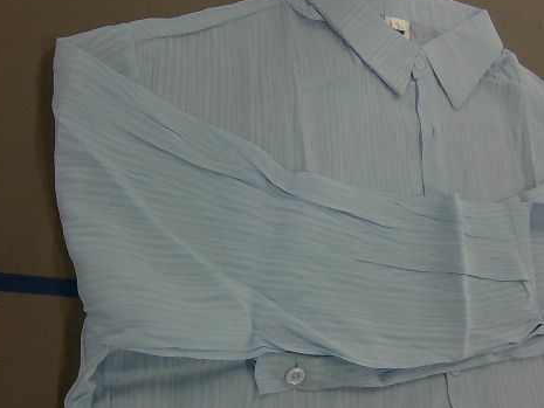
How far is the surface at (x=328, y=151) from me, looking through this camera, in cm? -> Looks like 41 cm.
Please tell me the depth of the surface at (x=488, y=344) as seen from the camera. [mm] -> I'd say 417 mm.
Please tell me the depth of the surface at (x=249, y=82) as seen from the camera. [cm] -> Looks like 40 cm.
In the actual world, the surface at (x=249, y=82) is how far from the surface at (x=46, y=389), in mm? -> Looks like 244 mm.
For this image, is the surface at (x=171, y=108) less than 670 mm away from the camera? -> yes
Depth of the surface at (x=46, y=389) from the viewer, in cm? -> Maybe 29 cm.
